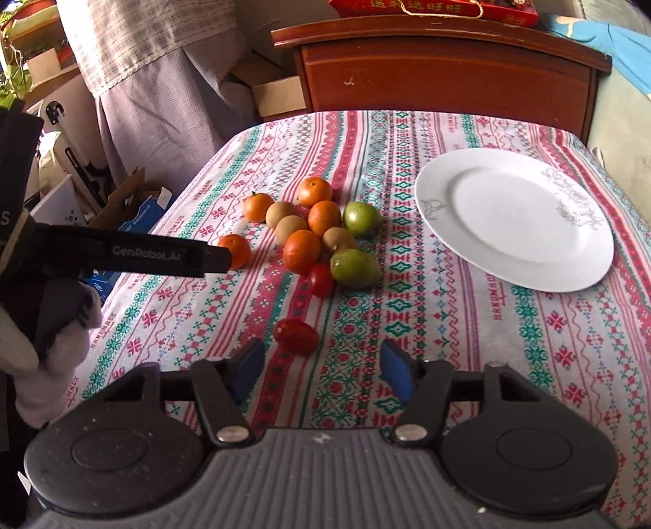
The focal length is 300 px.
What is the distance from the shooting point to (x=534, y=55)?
246mm

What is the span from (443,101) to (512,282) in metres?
0.304

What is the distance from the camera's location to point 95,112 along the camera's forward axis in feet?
1.651

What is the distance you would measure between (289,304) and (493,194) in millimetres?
220

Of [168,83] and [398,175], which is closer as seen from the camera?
[398,175]

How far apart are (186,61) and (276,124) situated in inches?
9.66

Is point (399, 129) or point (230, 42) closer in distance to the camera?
point (399, 129)

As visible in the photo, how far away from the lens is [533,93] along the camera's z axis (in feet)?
0.951

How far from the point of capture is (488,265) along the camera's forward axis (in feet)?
0.633

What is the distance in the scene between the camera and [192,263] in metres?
0.161

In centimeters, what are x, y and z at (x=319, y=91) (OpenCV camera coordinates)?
(-0.2, -26.8, 38.9)

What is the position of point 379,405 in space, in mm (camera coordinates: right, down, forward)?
(33, 74, 157)

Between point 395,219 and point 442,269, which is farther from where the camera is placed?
point 395,219

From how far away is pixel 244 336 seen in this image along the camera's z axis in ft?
0.673

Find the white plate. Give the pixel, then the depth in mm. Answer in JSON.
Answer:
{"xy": [514, 220], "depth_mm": 229}

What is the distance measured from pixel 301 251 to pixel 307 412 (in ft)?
0.368

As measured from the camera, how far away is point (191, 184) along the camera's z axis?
0.382 meters

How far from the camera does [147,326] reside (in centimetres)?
22.1
